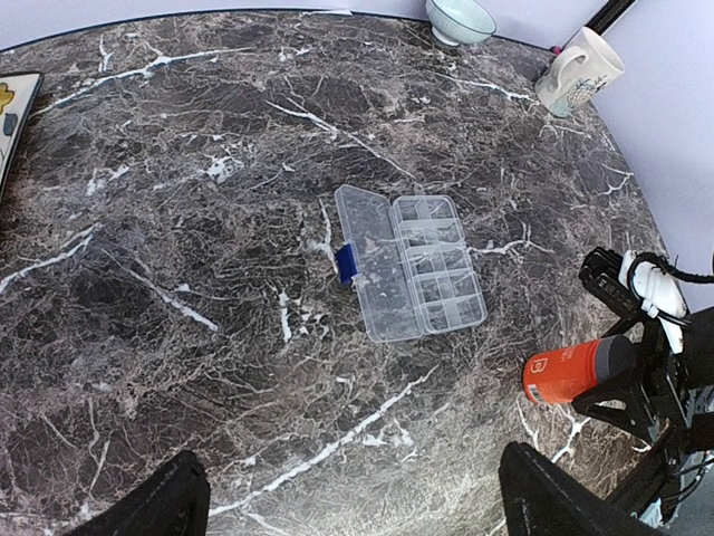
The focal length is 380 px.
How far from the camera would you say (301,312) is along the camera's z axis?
30.0 centimetres

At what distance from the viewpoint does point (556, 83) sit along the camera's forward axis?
1.565 feet

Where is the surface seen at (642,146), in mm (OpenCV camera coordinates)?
(589, -245, 580)

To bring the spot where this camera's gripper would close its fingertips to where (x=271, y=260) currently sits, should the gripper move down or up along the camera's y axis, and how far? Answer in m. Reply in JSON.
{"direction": "up", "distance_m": 0.061}

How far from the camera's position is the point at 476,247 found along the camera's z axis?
0.378 m

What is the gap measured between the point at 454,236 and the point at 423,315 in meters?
0.090

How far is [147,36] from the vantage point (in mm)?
343

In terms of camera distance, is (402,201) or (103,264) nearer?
(103,264)

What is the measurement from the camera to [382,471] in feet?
0.901

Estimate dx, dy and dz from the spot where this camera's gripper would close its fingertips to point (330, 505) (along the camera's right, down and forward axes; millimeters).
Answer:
(-15, 126, 162)

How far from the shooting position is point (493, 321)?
0.353m

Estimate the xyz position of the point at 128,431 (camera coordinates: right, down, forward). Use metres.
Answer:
(-0.158, 0.117, 0.229)

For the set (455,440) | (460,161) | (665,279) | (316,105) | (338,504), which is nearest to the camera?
(665,279)

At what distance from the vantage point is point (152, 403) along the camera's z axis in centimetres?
24.2

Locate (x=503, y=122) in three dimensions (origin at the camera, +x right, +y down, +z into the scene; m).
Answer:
(0.213, -0.201, 0.467)

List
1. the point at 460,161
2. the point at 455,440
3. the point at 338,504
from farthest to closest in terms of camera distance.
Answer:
the point at 460,161 → the point at 455,440 → the point at 338,504

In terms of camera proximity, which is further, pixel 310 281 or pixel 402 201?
pixel 402 201

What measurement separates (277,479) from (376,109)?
37.1 cm

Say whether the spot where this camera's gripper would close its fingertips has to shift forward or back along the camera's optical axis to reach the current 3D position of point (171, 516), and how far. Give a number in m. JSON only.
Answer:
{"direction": "back", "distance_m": 0.022}

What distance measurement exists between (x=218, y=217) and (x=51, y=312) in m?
0.160

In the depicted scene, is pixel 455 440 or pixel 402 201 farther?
pixel 402 201

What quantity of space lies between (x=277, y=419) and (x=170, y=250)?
0.155m

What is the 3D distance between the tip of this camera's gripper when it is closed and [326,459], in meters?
0.197

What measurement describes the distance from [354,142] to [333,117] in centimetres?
3.6

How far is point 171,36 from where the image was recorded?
352 mm

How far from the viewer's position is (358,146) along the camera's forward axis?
0.372m

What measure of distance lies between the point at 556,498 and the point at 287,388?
23.6 centimetres
